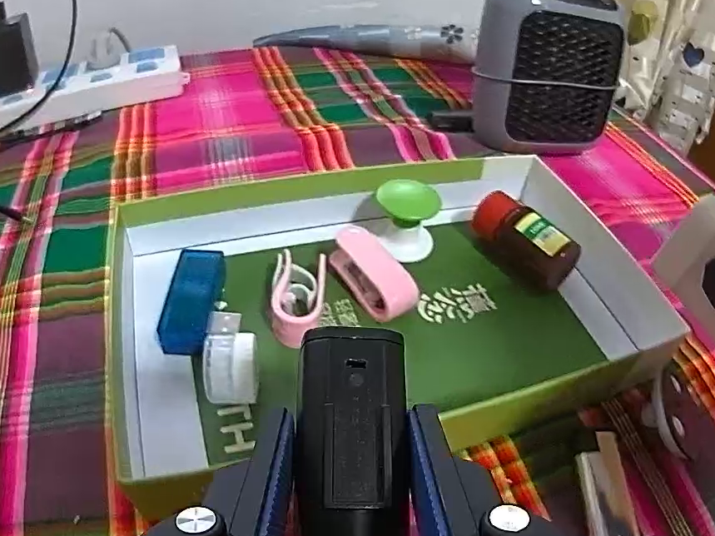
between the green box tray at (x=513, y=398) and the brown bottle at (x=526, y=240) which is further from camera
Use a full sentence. Out of the green box tray at (x=513, y=398) and the brown bottle at (x=526, y=240), the one further from the camera is the brown bottle.
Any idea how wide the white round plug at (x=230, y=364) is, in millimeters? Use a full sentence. Measured across, the white round plug at (x=230, y=364) comes to 20 mm.
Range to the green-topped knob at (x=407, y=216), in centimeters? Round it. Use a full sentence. The estimated depth of the green-topped knob at (x=407, y=216) from the camera is 24 cm.
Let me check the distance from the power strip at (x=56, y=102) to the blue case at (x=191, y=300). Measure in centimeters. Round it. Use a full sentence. The real-world distance between the power strip at (x=56, y=102) and the blue case at (x=191, y=300) is approximately 28 cm.
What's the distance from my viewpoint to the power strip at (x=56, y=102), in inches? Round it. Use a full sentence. From where the picture was taken, the power strip at (x=56, y=102) is about 14 in away.
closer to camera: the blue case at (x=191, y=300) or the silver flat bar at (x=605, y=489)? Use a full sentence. Of the two, the blue case at (x=191, y=300) and the silver flat bar at (x=605, y=489), the one nearest the camera is the silver flat bar.
